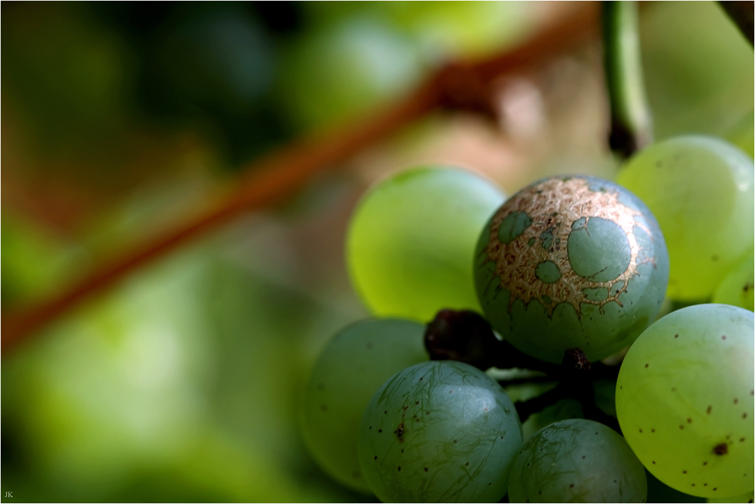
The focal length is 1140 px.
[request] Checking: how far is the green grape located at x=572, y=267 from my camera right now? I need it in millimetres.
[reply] 83
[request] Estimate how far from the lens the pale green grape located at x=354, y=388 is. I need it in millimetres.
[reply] 96
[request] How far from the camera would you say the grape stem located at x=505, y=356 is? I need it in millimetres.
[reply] 92
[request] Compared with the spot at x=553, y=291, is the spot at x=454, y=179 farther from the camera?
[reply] yes
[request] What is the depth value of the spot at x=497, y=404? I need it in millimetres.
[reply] 84
